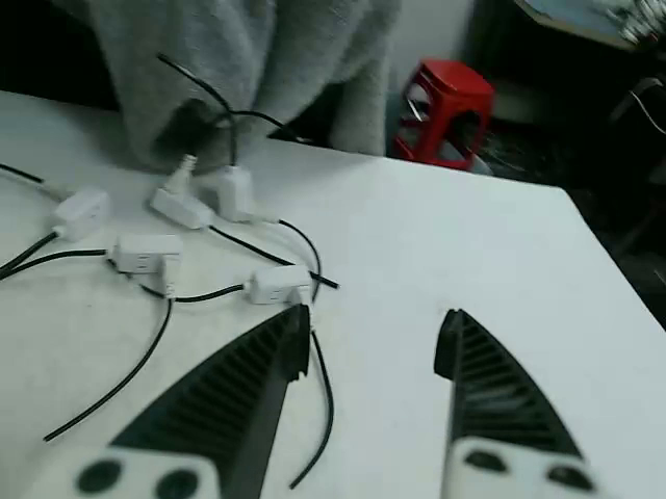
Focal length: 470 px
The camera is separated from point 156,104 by 399 millimetres.
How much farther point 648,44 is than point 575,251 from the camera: 1011 millimetres.
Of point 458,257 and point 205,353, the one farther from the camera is point 458,257.
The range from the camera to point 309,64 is 431 millimetres.
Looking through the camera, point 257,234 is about 443 millimetres away.
